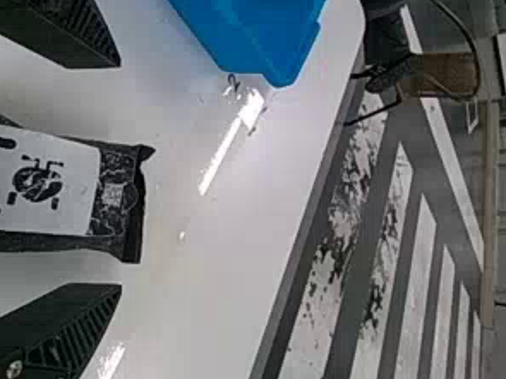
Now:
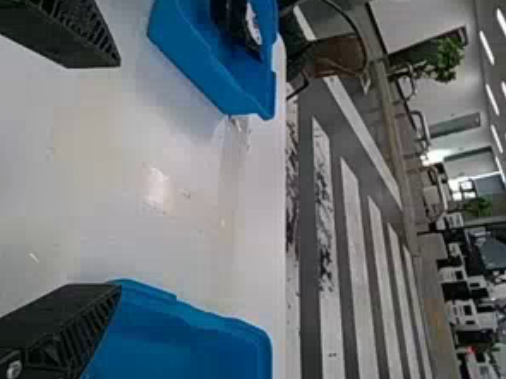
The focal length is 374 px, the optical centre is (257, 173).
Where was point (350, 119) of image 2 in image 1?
[444, 156]
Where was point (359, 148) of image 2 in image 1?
[446, 189]
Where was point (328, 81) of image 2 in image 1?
[426, 104]
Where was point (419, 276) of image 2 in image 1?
[486, 353]
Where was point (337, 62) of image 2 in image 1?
[441, 82]
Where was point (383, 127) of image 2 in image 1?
[481, 174]
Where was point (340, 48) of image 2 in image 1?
[449, 68]
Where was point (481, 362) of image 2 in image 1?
out of view
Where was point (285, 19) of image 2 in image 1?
[388, 20]
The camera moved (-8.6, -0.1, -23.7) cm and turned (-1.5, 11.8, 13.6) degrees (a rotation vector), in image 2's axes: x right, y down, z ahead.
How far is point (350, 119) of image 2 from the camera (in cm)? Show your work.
Same point in image 1: (444, 156)
Lens distortion: small
Corrected for the turn = (444, 156) rotated by (1.5, -11.8, -13.6) degrees = (347, 116)
Parallax in x = 347 - 350 = -3 px, too small to triangulate
Depth ≈ 504.3 cm
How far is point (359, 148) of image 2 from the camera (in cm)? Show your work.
Same point in image 1: (446, 189)
Lens distortion: small
Corrected for the turn = (446, 189) rotated by (1.5, -11.8, -13.6) degrees = (355, 146)
Parallax in x = 355 - 359 = -4 px, too small to triangulate
Depth ≈ 500.3 cm
